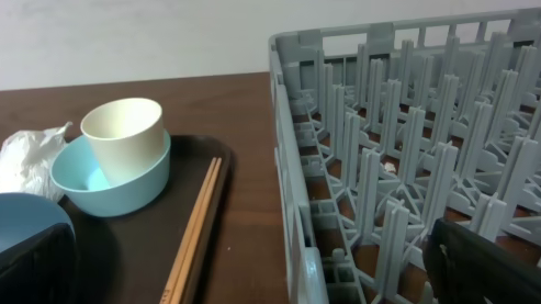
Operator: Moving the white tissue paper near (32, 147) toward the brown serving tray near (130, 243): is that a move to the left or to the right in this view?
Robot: right
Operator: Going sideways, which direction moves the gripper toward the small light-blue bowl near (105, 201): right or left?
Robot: left
